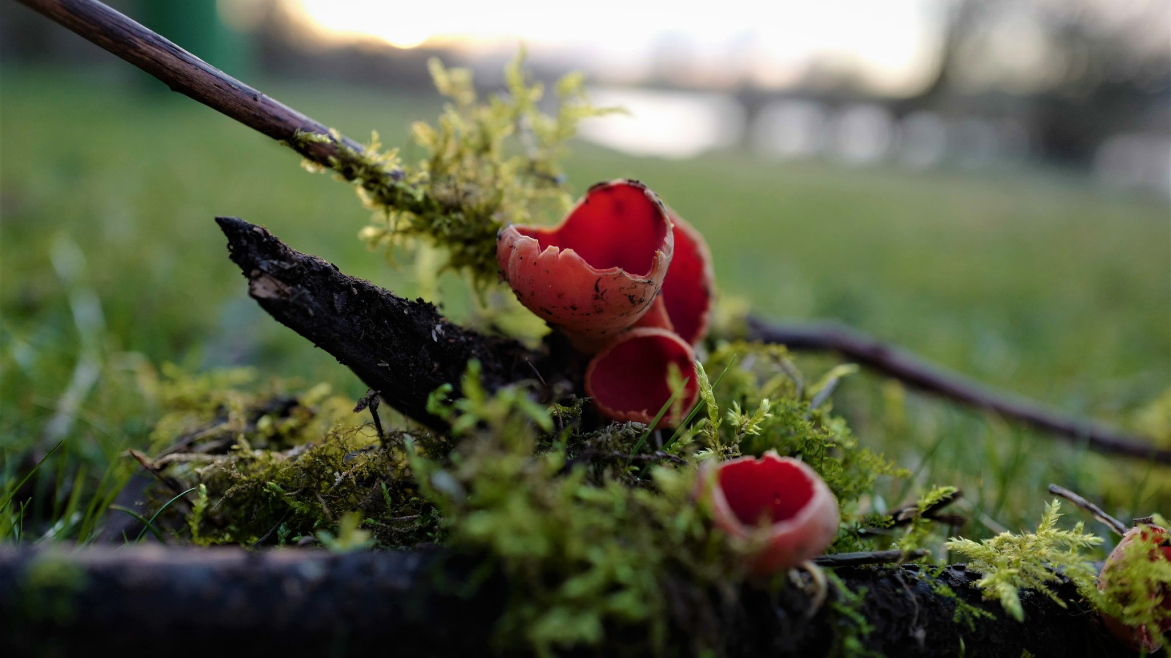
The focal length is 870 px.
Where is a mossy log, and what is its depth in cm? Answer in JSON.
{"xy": [370, 324], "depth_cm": 15.9}
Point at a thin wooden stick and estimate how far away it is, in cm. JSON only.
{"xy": [1090, 508], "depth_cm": 16.2}
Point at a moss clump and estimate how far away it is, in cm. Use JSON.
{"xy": [469, 167], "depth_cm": 20.1}
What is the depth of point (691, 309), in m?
0.206
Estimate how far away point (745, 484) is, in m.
0.145
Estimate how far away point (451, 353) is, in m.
0.167
